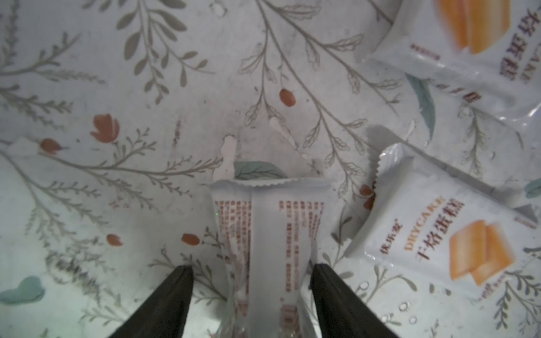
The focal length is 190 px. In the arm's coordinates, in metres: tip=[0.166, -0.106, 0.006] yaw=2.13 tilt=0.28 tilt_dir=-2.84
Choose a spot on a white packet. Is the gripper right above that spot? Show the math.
White packet: at (438, 231)
Spot straight below the gripper: (257, 273)
Offset right in the picture: about 0.076 m
Offset up in the picture: about 0.028 m
Picture right, in the arm's axes = (cos(yaw), sin(yaw)) = (cos(2.13), sin(2.13)) = (-0.531, 0.848)
Picture up, in the arm's axes = (-sin(yaw), cos(yaw)) = (-0.848, -0.531)
Move = offset right * picture right + offset up * picture up = 0.076 * (-0.531, 0.848) + 0.028 * (-0.848, -0.531) = (-0.064, 0.050) m
Target = tip + move = (0.166, -0.106) + (-0.064, 0.050) = (0.102, -0.056) m
Distance to move = sqrt((-0.064)^2 + 0.050^2) = 0.081 m
Lined up (within 0.02 m)? 0.081 >= 0.02, so no
